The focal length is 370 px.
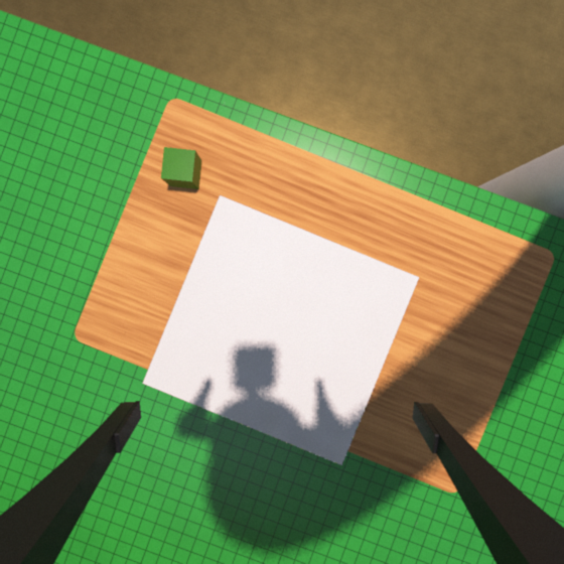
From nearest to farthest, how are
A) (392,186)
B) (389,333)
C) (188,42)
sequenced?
(389,333) < (392,186) < (188,42)

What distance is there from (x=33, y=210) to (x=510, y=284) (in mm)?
497

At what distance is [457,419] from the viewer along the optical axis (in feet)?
1.264

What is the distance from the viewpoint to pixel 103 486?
38.6 centimetres

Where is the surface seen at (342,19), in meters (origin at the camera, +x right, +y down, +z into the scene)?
(0.209, -0.900, 1.284)

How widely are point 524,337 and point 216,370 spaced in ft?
1.032

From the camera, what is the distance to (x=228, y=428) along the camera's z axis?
38.6 cm

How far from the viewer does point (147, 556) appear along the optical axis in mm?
386

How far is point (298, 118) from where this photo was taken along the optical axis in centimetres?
128.5

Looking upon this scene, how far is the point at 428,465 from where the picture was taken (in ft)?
1.264

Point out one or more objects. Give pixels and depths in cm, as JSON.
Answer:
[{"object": "box", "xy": [280, 329], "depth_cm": 35.2}, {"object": "block", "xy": [181, 167], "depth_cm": 35.5}]

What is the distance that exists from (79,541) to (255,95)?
1.284 meters

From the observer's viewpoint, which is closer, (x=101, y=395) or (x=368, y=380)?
(x=368, y=380)

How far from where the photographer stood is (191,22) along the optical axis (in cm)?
128.4

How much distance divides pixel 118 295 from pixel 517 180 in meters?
0.476

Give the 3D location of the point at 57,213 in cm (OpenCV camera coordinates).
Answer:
(-23.1, -7.1, 38.6)

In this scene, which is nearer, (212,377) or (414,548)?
(212,377)

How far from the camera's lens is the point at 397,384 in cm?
38.5
